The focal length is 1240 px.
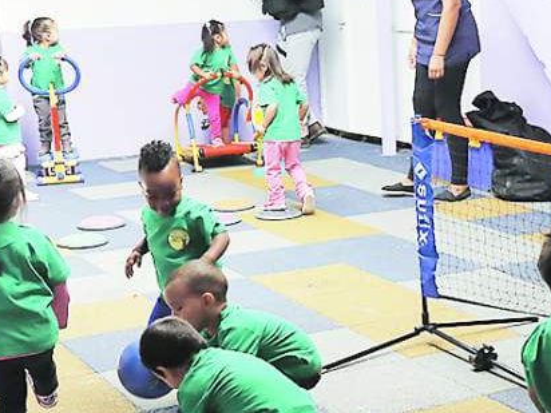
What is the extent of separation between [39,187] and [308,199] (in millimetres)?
3244

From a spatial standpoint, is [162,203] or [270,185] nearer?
[162,203]

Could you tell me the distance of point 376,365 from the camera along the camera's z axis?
6.15 metres

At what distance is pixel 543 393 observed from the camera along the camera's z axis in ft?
10.6

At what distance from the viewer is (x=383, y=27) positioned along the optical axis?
40.4 feet

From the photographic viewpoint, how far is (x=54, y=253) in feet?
16.2

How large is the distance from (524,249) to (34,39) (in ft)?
19.1

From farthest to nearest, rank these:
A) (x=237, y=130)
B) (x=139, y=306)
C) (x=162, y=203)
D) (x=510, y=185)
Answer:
1. (x=237, y=130)
2. (x=510, y=185)
3. (x=139, y=306)
4. (x=162, y=203)

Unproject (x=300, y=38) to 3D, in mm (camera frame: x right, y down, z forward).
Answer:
(278, -1858, 13825)

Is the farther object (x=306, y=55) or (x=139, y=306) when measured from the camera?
(x=306, y=55)

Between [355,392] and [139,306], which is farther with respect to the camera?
[139,306]

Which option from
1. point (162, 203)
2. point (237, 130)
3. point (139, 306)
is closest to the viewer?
point (162, 203)

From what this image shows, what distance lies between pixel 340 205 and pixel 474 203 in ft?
3.77

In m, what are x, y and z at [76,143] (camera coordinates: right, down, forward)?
(-2.15, -0.68, 13.68)

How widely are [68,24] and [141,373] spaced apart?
8.48 metres

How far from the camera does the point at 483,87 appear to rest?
36.0 ft

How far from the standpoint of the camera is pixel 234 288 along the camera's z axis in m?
7.88

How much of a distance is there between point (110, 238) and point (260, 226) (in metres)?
1.16

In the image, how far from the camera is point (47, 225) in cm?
1028

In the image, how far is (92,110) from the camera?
45.0 ft

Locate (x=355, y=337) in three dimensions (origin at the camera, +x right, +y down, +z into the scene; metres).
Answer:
(0.43, 0.71, 6.68)

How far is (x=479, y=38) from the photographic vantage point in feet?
34.4

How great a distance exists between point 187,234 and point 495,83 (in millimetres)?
5897
